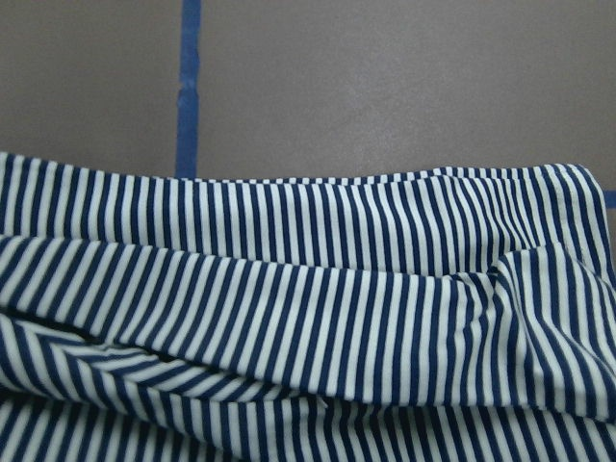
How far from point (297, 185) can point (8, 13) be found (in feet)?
0.579

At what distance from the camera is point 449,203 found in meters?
0.217

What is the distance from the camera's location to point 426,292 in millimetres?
199

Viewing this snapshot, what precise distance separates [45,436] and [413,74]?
0.242 m

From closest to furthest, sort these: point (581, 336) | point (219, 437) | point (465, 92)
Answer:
point (219, 437) → point (581, 336) → point (465, 92)

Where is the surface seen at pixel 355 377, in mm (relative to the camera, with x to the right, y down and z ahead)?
(19, 61, 182)

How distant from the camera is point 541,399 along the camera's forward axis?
0.609ft

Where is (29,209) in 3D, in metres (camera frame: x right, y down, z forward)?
(-0.125, -0.009, 0.198)

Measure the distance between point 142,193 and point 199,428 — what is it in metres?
0.104

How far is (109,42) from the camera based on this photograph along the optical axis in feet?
0.756

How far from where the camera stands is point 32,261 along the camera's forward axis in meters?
0.188

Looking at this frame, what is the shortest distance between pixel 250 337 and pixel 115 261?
6.8cm

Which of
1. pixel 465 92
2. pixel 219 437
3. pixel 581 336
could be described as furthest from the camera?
pixel 465 92

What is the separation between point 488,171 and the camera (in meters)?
0.230

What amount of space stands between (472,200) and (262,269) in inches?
4.24

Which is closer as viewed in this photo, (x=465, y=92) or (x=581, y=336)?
(x=581, y=336)

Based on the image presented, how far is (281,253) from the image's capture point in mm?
204

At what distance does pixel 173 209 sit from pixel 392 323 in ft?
0.360

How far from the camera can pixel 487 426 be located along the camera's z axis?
189mm

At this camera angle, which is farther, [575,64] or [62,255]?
[575,64]

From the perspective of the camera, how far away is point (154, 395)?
17.3cm

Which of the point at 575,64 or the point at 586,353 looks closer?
the point at 586,353

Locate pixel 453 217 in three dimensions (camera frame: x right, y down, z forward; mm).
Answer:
(70, -6, 214)
